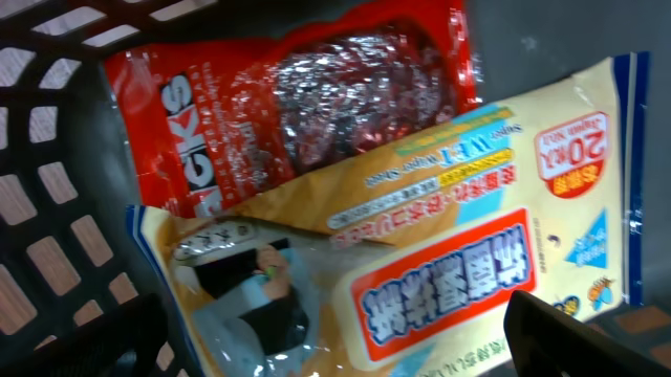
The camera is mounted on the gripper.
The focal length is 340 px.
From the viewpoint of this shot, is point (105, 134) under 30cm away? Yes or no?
yes
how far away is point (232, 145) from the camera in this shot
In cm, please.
Maybe 15.0cm.
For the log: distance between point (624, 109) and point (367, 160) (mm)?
124mm or so.
